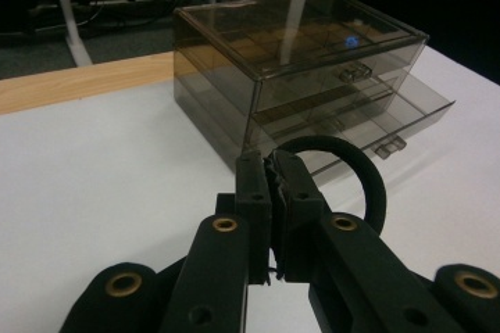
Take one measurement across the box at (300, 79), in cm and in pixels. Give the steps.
Physical size ≈ 26.3 cm
Opposite edges: (174, 87), (408, 74)
Apparent size = √((408 − 174)² + (87 − 74)²) = 234 px
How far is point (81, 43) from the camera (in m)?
1.517
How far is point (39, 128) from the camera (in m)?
0.295
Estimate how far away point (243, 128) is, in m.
0.246
